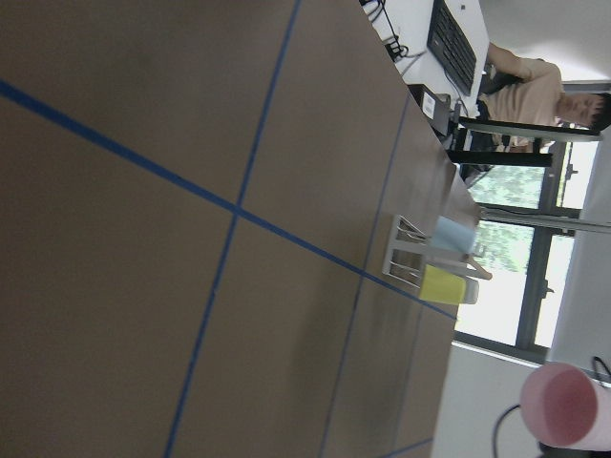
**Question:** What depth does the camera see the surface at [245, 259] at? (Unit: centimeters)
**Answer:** 58.8

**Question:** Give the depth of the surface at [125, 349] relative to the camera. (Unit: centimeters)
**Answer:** 45.6

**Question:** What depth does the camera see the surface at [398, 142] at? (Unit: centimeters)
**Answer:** 94.0

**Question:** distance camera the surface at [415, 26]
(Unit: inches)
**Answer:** 46.4

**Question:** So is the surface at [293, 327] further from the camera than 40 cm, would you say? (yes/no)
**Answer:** Yes

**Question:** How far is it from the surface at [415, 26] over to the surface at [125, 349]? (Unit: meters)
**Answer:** 1.093

